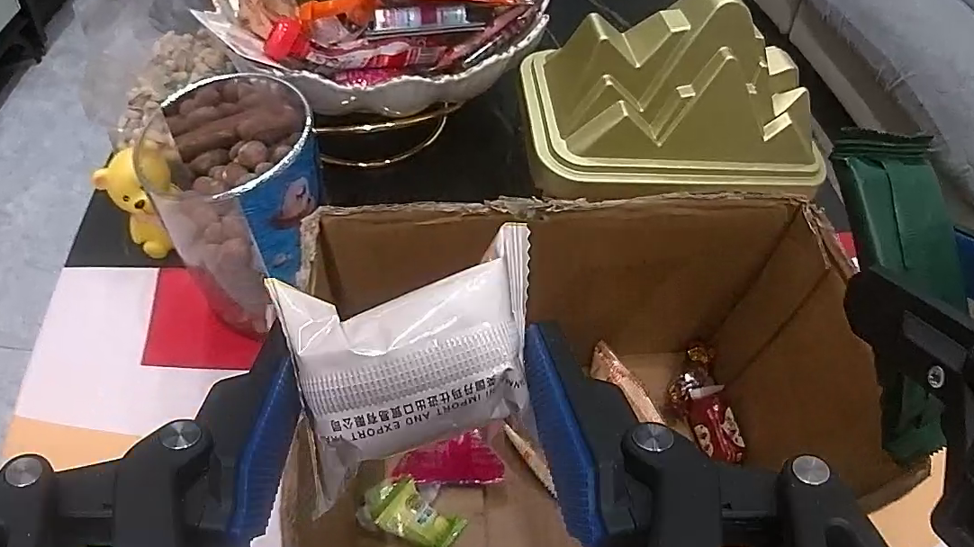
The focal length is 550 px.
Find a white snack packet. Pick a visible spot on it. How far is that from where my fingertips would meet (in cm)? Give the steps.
Where the fingertips would meet: at (415, 336), depth ≈ 13.1 cm
White snack packet: at (412, 372), depth ≈ 9.6 cm
Ahead = object depth − fingertip depth = 9.6 − 13.1 = -3.5 cm
Right of the fingertips ≈ 0.0 cm
Down from the fingertips ≈ -0.2 cm
Total distance = √(ahead² + right² + down²) = √((-3.5)² + 0.0² + (-0.2)²) = 3.5 cm
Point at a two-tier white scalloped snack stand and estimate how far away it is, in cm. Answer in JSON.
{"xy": [378, 29], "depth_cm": 37.7}
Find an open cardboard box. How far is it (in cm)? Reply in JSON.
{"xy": [648, 273], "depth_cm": 24.9}
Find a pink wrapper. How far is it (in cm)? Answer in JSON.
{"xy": [448, 458], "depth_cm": 25.5}
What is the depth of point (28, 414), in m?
0.295
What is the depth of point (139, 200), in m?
0.350
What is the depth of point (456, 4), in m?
0.383
